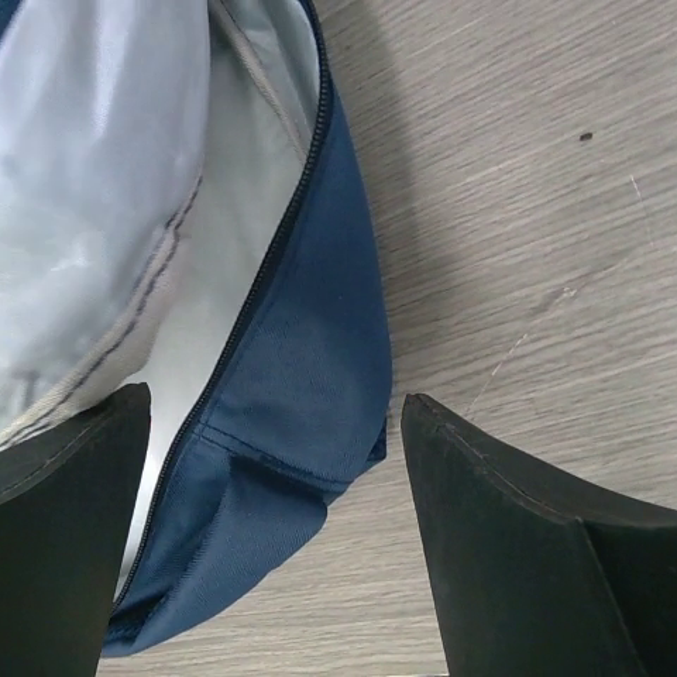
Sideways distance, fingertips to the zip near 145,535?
4.9 cm left
